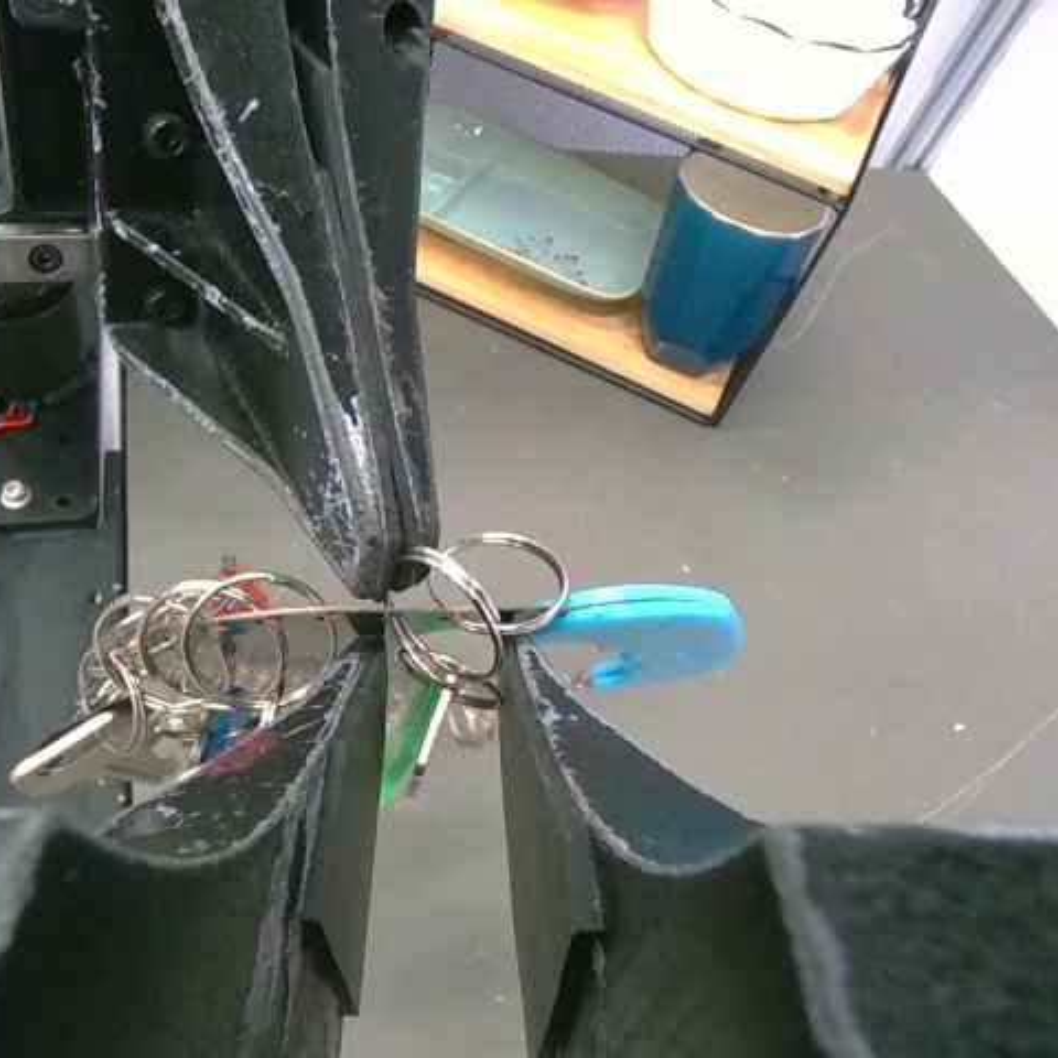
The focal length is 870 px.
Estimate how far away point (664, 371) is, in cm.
54.2
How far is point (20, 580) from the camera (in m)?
0.387
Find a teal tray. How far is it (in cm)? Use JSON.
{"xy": [501, 192], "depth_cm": 59.9}
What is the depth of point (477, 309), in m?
0.554
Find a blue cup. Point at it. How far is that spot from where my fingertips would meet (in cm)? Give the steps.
Where the fingertips would meet: at (443, 653), depth ≈ 14.9 cm
Blue cup: at (737, 241), depth ≈ 44.8 cm
Forward = object depth - fingertip depth = 44.8 - 14.9 = 29.9 cm
Right of the fingertips ≈ 14.6 cm
Down from the fingertips ≈ -17.4 cm
Total distance = √(forward² + right² + down²) = √(29.9² + 14.6² + (-17.4)²) = 37.5 cm
